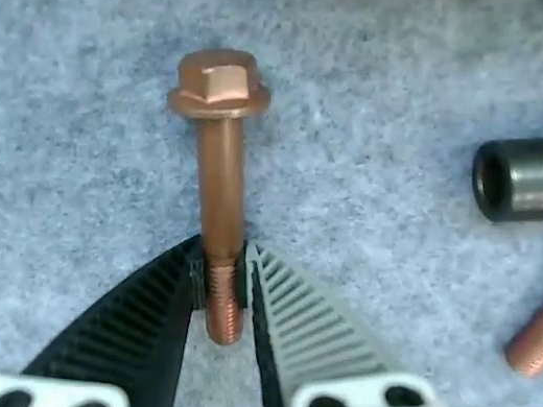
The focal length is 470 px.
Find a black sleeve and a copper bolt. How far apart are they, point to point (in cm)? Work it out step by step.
Black sleeve: at (527, 180), depth: about 9.3 cm
Copper bolt: at (219, 151), depth: about 9.2 cm
Difference across the image: about 6.0 cm
Depth difference = 9.3 - 9.2 = 0.1 cm
Straight-line distance = sqrt(difference across the image^2 + depth difference^2) = sqrt(6.0^2 + 0.1^2) = 6.0 cm
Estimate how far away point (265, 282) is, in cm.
10.1
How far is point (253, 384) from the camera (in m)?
0.130
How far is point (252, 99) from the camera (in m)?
0.086
